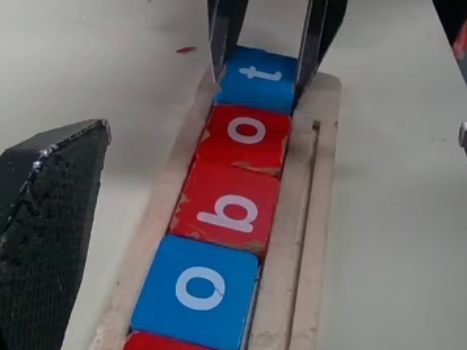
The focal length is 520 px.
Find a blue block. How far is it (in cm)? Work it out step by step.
Location: (196, 295)
Edges: (146, 280), (249, 305)
Apparent span = √((249 - 146)² + (305 - 280)²) = 106 px
Real span ≈ 3.1 cm
Distance = focal length × real span / apparent span = 520 × 3.1 / 106 = 15.2 cm
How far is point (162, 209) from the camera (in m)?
0.178
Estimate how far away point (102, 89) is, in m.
0.225
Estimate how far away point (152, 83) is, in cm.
23.1
